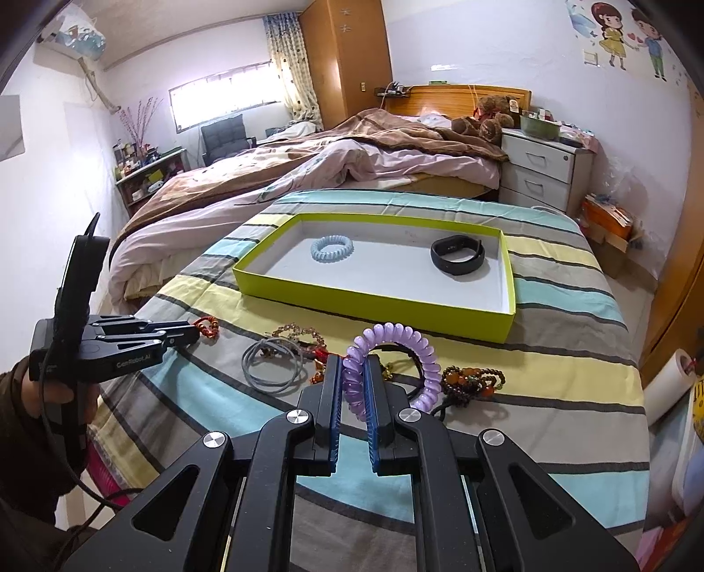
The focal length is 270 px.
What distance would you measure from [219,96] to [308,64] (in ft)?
3.322

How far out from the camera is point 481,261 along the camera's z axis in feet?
0.888

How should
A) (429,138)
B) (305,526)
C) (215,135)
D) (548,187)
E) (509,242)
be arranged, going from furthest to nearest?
(215,135) > (429,138) > (548,187) > (509,242) > (305,526)

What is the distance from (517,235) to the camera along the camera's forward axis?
12.76 inches

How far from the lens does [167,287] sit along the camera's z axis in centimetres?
33.0

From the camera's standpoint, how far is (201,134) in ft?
7.004

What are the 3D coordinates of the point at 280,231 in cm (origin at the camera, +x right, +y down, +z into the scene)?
(-9.3, -8.6, 34.7)

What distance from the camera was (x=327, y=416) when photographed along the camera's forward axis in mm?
82

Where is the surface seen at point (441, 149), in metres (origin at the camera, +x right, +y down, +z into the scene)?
(0.406, -0.647, 1.032)

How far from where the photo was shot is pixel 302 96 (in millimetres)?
2301

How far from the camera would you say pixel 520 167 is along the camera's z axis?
3.240 ft

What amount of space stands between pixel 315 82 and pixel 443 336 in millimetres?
3070

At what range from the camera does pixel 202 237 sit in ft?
2.228

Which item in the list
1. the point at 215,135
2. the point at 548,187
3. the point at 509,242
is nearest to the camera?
the point at 509,242

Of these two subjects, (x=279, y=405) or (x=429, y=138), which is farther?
(x=429, y=138)

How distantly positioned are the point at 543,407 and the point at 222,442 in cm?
20.0

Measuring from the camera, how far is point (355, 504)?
0.123 metres

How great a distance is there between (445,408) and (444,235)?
216mm

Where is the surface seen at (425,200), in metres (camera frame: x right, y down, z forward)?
(0.130, -0.162, 0.432)

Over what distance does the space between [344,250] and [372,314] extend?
0.382 ft

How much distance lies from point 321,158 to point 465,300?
73.5 cm

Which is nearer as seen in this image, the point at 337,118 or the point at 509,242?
the point at 509,242

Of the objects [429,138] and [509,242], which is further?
[429,138]
